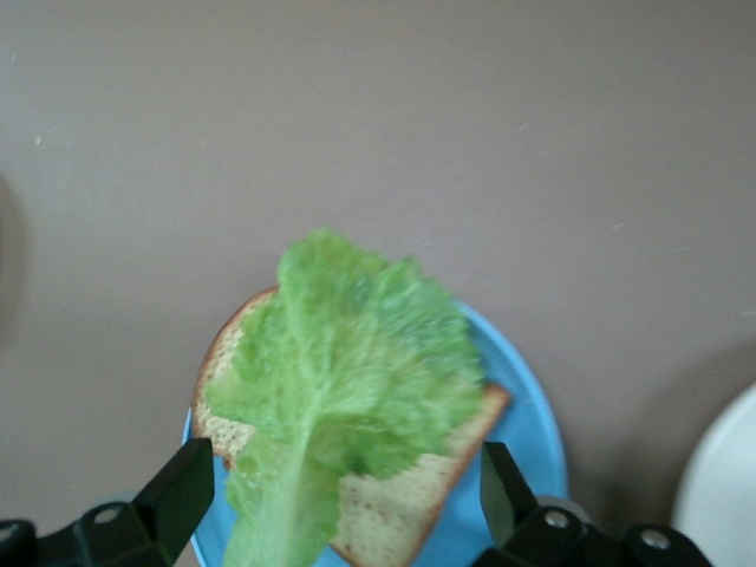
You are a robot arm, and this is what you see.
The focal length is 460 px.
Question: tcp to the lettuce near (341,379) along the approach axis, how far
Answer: 1.3 inches.

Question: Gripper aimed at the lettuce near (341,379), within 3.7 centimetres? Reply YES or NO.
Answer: YES.

